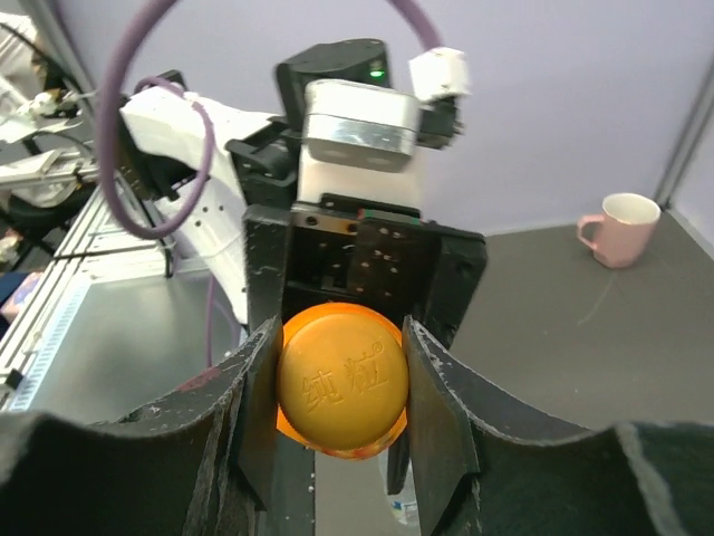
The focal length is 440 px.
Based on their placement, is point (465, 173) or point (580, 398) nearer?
point (580, 398)

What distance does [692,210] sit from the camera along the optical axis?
83.5 cm

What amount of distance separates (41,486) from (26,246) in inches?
119.34

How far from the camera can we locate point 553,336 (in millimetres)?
685

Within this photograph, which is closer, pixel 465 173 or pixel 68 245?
pixel 465 173

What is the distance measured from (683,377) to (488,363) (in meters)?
0.267

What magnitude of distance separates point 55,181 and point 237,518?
4.753ft

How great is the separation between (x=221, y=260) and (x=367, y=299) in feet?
1.190

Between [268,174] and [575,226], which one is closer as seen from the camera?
[268,174]

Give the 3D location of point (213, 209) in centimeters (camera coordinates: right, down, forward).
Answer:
(-17.2, -7.5, 52.4)

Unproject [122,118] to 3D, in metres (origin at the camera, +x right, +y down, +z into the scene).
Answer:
(-0.234, -0.152, 0.433)

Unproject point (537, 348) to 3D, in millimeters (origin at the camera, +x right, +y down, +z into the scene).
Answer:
(278, 119, 672)

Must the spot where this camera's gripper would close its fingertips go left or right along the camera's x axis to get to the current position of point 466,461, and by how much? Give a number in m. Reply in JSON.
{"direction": "right", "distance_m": 0.022}

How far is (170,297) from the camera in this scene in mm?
844

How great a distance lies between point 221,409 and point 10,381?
0.863 meters

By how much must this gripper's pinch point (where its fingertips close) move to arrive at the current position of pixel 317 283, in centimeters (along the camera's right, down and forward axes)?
(-1.7, -1.4, 8.4)

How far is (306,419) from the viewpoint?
12.3 cm

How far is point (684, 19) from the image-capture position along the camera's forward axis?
0.666 metres

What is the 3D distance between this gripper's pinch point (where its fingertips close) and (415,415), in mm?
39

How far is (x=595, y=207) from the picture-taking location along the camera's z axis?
35.66 inches

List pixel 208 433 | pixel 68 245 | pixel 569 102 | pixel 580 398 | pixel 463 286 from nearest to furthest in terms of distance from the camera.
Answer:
pixel 208 433 → pixel 463 286 → pixel 580 398 → pixel 569 102 → pixel 68 245

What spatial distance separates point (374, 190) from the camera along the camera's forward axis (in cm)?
20.4

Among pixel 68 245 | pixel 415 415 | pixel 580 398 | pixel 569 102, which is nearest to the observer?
pixel 415 415

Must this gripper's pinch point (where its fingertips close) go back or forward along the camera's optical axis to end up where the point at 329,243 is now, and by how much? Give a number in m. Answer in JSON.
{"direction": "forward", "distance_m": 0.069}

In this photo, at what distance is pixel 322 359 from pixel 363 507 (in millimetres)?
495

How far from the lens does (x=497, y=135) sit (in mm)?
781

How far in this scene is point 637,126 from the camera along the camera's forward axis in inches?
30.96
